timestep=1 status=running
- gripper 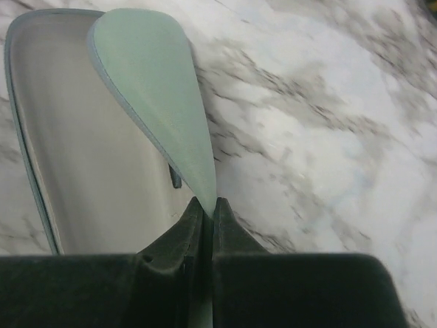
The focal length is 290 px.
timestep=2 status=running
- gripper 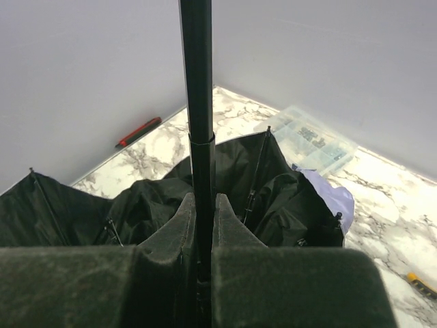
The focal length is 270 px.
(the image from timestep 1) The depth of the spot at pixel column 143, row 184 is 19.6 cm.
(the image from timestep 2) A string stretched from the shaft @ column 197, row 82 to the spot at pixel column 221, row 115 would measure 70.9 cm.
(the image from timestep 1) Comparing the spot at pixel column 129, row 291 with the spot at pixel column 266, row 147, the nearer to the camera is the spot at pixel column 129, row 291.
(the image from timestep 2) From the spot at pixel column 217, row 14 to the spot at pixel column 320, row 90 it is 33.5 cm.
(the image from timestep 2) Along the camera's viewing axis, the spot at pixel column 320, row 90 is 60.5 cm out.
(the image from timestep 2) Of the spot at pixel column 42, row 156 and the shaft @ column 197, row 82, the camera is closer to the shaft @ column 197, row 82.
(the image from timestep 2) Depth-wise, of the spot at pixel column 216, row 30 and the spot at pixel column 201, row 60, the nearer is the spot at pixel column 201, row 60.
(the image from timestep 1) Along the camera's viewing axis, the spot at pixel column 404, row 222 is 20.1 cm out.
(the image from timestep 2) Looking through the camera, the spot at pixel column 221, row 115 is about 77.1 cm away.
